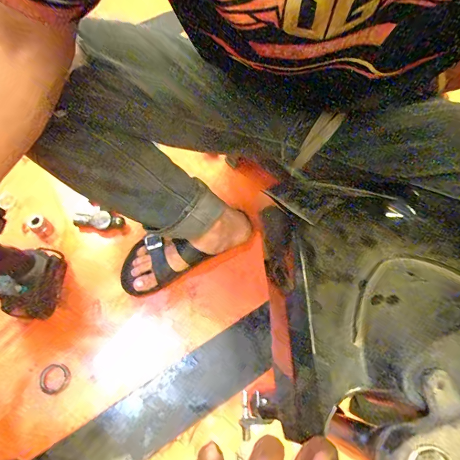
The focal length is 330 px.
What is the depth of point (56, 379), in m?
0.577
